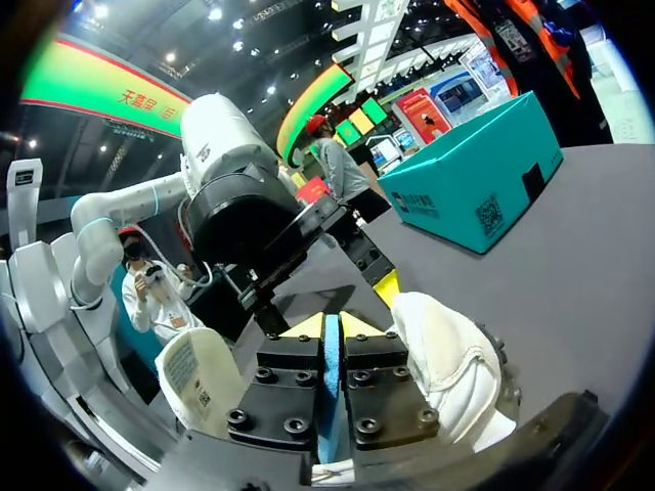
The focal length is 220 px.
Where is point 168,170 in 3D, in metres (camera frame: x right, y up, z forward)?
(-5.415, 2.154, 5.436)

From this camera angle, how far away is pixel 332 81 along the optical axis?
6020 millimetres

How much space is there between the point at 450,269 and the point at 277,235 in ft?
0.766

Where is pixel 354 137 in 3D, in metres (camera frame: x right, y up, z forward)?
(0.779, 3.439, 7.065)

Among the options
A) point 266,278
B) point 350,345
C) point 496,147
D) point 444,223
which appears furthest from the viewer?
point 444,223

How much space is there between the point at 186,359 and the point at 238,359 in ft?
1.488

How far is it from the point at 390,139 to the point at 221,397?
25.479ft

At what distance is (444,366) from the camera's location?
60 mm

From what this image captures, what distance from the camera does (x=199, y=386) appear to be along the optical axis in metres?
0.088

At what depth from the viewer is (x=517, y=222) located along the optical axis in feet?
0.736

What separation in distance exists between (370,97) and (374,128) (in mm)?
1299

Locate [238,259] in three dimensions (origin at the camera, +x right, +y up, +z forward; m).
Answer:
(-0.075, -0.019, 0.163)

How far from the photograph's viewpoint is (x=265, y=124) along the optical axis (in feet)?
22.145

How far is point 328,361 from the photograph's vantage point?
8.1 centimetres

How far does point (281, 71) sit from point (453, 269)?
7.463 metres

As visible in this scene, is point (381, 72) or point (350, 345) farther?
point (381, 72)

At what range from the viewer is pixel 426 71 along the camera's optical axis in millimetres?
6156

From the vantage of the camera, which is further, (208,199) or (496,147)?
(496,147)

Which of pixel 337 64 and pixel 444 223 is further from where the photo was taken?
pixel 337 64

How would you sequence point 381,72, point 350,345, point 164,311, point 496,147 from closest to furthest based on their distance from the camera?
point 350,345, point 496,147, point 164,311, point 381,72

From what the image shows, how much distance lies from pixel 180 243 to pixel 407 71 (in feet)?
31.791

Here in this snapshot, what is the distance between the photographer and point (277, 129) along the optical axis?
23.591 feet

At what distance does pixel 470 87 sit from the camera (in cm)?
481.6
